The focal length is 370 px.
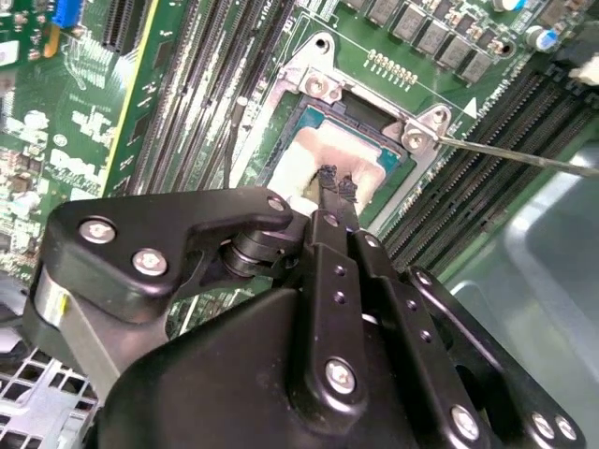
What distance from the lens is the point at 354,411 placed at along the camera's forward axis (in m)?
0.059

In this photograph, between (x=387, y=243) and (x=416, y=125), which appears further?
(x=387, y=243)

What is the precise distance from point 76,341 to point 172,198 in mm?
37

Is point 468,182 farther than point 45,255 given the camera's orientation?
Yes

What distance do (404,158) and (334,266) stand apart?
3.29 inches

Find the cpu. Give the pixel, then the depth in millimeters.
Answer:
(309, 154), 155 millimeters

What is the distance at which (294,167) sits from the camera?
0.158 metres

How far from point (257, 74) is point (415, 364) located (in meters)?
0.117

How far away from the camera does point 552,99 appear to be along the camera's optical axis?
0.146 metres

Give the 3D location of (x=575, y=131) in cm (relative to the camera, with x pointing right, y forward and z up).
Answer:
(11.5, 15.3, 3.8)

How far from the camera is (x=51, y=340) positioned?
0.076 meters

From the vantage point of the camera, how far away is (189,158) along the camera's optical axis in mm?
163

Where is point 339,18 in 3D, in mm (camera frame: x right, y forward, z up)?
(15, 134, 74)

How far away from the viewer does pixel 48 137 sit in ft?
0.531

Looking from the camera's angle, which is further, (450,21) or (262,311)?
(450,21)

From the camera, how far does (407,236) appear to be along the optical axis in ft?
0.603

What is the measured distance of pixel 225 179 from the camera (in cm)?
16.7

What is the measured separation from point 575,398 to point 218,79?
0.171m
